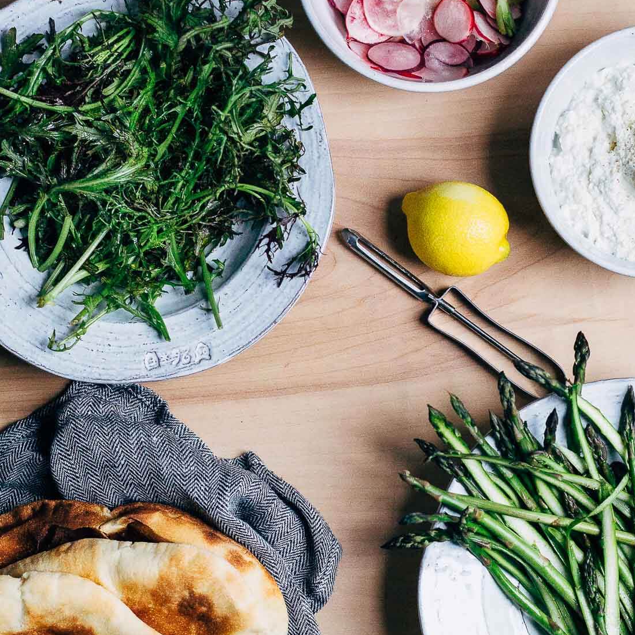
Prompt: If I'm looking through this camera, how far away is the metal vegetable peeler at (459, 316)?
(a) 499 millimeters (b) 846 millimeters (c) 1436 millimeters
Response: (b) 846 millimeters

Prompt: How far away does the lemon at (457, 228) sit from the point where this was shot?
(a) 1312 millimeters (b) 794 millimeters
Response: (b) 794 millimeters

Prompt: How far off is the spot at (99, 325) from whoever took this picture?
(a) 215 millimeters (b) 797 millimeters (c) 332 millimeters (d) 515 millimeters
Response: (b) 797 millimeters

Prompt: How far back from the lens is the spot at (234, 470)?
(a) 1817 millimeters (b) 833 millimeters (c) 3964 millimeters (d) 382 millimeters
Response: (b) 833 millimeters

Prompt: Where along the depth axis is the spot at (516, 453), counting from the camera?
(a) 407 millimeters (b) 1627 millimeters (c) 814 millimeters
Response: (c) 814 millimeters

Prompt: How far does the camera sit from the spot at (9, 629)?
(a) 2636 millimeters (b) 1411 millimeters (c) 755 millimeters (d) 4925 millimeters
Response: (c) 755 millimeters

